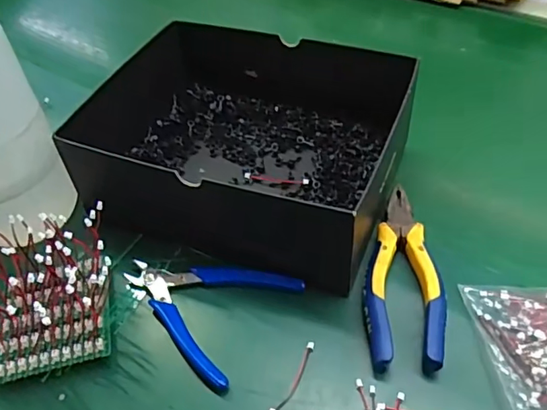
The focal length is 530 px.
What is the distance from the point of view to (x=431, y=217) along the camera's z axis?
1012 millimetres

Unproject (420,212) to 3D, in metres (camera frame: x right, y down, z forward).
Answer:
(0.282, 0.015, 1.017)

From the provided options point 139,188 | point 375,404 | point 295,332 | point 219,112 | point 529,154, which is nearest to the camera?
point 375,404

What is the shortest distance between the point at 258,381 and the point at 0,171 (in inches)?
9.35

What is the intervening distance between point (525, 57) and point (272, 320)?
698mm

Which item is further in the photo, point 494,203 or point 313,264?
point 494,203

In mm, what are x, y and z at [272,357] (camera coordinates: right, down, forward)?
(-1, 104, 363)

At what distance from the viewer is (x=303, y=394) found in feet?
1.13

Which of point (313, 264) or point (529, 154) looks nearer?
point (313, 264)

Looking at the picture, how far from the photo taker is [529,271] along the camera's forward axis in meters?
0.92

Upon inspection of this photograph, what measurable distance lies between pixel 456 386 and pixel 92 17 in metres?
0.68

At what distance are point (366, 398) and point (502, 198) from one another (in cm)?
69.8

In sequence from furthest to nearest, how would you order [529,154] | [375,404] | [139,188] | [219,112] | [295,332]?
[529,154], [219,112], [139,188], [295,332], [375,404]

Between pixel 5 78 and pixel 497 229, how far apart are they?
2.734 ft

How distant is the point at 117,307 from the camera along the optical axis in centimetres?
40.8

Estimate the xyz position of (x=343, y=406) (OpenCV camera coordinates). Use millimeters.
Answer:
(44, 128, 337)

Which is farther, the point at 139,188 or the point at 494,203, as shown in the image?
the point at 494,203

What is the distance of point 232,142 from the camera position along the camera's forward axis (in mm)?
513

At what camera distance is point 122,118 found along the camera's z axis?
1.568ft

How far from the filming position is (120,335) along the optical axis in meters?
0.39

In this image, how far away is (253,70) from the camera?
51.9cm

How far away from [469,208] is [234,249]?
66.2 centimetres

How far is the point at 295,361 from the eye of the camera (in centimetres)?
36.0
